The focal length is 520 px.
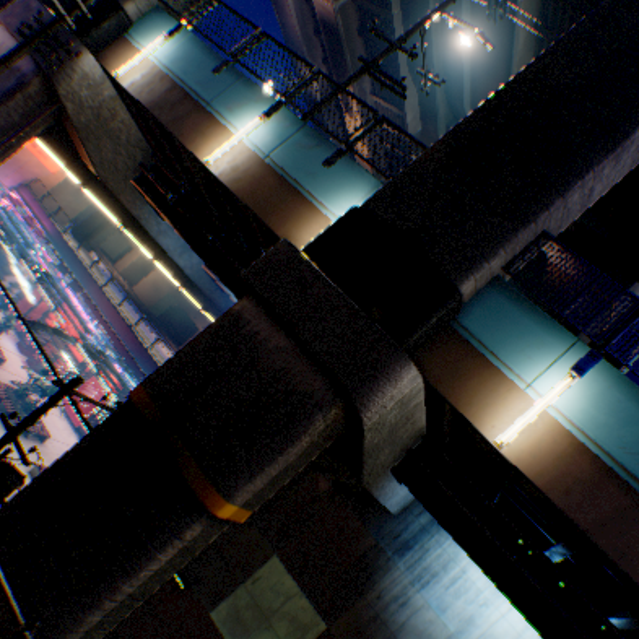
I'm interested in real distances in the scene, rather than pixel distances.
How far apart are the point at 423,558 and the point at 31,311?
35.7 meters

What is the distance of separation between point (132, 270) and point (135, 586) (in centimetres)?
6655

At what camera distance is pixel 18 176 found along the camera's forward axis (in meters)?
49.5

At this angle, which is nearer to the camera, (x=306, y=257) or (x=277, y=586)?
(x=306, y=257)

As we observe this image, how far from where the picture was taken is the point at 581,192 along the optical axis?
34.2 feet

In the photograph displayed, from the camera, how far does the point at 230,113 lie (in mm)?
14651

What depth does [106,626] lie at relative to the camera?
9480 millimetres

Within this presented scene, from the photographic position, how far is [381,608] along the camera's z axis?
1572cm

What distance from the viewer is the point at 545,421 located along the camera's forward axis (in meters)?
8.83

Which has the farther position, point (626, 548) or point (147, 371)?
point (147, 371)

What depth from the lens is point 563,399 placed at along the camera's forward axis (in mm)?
8898

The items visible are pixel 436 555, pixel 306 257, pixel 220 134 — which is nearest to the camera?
pixel 306 257

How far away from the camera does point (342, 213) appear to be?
12.1m

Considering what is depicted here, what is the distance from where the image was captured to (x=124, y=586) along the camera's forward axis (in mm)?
8922

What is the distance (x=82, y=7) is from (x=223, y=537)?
1571 centimetres

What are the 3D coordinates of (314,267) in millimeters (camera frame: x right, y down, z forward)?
(-55, -957, 10657)

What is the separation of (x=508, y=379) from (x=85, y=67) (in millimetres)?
15083

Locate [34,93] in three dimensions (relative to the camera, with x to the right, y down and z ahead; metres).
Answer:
(-8.21, -6.40, 16.82)

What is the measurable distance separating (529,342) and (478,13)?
2058 cm

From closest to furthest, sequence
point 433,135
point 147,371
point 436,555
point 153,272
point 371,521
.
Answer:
point 436,555 < point 371,521 < point 433,135 < point 147,371 < point 153,272

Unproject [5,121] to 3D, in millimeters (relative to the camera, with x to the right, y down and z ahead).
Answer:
(-9070, -5597, 16775)

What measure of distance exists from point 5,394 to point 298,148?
26.2m

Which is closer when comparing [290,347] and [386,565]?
[290,347]
